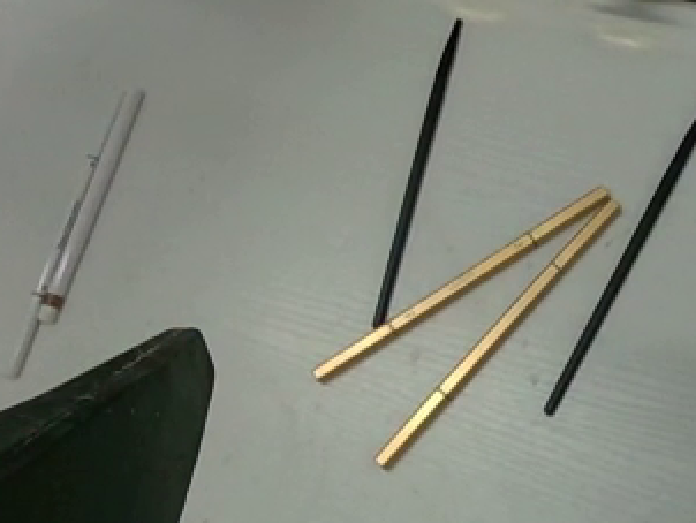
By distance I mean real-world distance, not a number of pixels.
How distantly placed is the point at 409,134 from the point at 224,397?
148mm

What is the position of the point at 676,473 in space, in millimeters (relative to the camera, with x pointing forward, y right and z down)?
(350, 130, 85)

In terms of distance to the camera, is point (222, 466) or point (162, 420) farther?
point (222, 466)

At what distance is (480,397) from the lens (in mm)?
384

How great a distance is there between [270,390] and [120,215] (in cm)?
12.3

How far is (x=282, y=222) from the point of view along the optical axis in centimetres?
43.8

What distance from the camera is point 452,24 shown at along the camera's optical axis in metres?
0.448

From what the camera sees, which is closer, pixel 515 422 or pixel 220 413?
pixel 515 422

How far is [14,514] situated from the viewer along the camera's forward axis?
97mm

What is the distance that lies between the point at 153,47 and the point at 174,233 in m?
0.111

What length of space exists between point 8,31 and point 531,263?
32.6cm

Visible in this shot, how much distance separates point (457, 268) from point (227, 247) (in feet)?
0.368

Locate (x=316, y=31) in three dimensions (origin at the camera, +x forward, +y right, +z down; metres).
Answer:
(0.469, -0.015, -0.119)

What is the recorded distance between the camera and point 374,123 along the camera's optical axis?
0.441 m

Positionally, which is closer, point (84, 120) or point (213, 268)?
point (213, 268)

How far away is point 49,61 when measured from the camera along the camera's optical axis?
511 millimetres

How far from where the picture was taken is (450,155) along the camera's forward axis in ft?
1.391

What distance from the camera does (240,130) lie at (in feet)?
1.516

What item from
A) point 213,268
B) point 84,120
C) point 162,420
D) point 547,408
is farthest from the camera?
point 84,120

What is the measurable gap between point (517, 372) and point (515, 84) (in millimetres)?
140

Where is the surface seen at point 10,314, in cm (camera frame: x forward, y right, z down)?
(46.4, -16.1, 2.5)

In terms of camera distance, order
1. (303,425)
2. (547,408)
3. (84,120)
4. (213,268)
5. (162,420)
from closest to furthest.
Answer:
(162,420) < (547,408) < (303,425) < (213,268) < (84,120)

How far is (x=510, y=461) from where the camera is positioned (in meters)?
0.371
